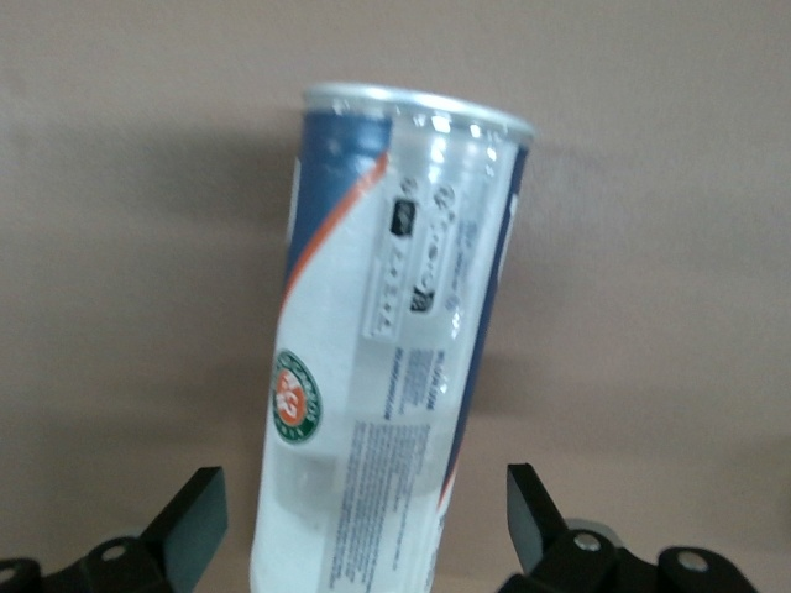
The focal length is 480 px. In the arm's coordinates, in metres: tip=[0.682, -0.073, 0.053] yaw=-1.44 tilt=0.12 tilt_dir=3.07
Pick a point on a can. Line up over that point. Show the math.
Can: at (408, 176)
Spot straight below the gripper: (367, 472)
Error right in the image ≈ 0.015 m
Error up in the image ≈ 0.098 m
Image right, in the arm's axes = (cos(yaw), sin(yaw)) = (cos(-1.44), sin(-1.44)) = (0.130, -0.991)
Image up, in the arm's axes = (-sin(yaw), cos(yaw)) = (0.991, 0.130)
Move = error right × image right + error up × image up = 0.015 × (0.130, -0.991) + 0.098 × (0.991, 0.130) = (0.099, -0.002) m
Target = tip + move = (0.682, -0.073) + (0.099, -0.002) = (0.781, -0.075) m
Distance to move = √(0.099² + (-0.002)²) = 0.099 m
Lined up before the move (within 0.02 m)? 0.099 ≥ 0.02, so no
